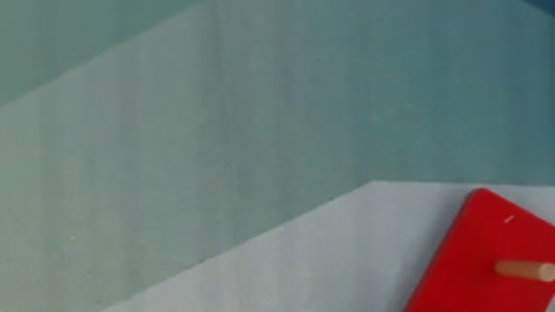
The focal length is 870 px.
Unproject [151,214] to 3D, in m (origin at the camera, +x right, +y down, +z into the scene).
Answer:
(-0.063, 0.029, 0.432)

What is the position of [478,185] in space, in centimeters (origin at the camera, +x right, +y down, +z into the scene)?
(10.1, 1.5, 44.7)

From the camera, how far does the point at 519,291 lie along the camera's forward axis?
0.433m

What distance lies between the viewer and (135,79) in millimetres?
437

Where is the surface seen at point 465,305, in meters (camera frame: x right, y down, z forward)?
(0.092, 0.073, 0.431)

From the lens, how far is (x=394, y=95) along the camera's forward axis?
447 millimetres

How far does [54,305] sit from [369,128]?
7.13 inches

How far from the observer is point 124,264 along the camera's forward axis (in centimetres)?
42.9

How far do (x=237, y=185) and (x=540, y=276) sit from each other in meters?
0.149

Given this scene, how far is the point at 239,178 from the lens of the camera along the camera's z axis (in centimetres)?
43.7

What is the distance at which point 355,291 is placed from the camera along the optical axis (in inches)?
17.24

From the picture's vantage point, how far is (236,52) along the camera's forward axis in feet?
1.450

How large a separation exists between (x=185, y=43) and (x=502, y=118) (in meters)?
0.163

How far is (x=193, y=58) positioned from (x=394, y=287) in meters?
0.153

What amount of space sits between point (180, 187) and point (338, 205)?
0.263ft

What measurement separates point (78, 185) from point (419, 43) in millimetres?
185

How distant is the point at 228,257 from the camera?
434 mm

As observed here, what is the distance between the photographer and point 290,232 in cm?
43.7
